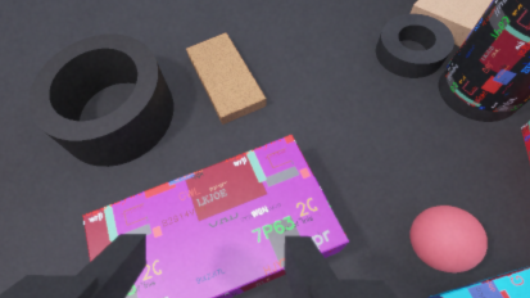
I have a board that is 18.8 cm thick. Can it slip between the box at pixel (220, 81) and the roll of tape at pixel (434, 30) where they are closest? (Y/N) N
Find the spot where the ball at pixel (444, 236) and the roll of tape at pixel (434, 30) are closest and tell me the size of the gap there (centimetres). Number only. 13.0
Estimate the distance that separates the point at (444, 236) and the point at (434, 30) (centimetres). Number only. 19.9
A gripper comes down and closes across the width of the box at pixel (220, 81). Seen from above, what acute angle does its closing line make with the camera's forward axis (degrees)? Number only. 64
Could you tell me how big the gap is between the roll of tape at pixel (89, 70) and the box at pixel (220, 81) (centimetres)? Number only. 3.1
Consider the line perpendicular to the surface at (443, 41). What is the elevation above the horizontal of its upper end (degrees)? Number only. 90
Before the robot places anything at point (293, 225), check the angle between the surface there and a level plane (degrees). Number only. 0
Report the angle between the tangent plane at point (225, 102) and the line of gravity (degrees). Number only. 90
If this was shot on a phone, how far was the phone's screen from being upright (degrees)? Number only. 62
